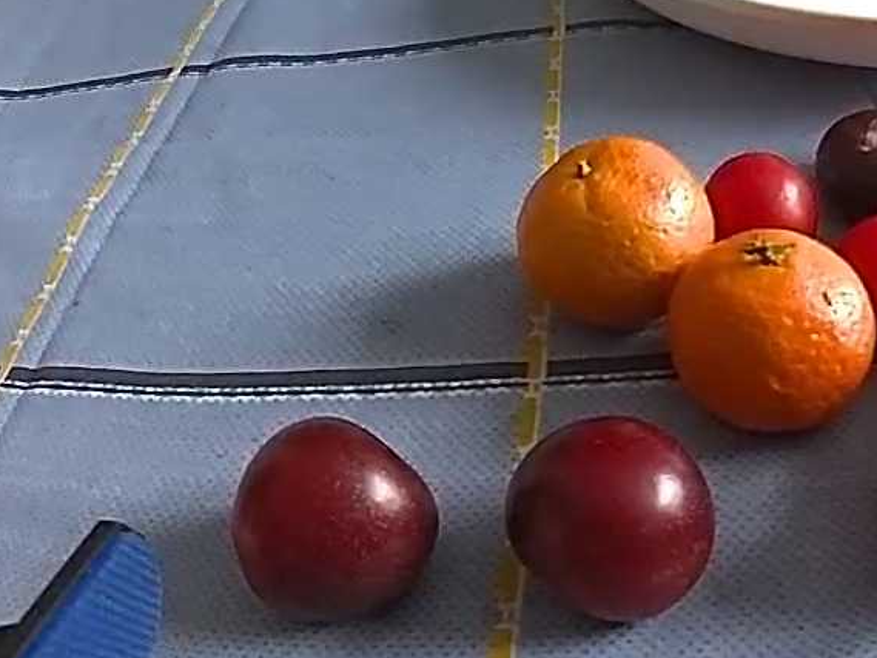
Hey, quick question: would the dark red fruit at (606, 501) be too wide for the gripper if the fingers open to 1.6 cm?
A) No B) Yes

B)

In this wrist photo, which way must the dark red fruit at (606, 501) be shifted sideways to sit at the horizontal centre?
A) left B) right

A)

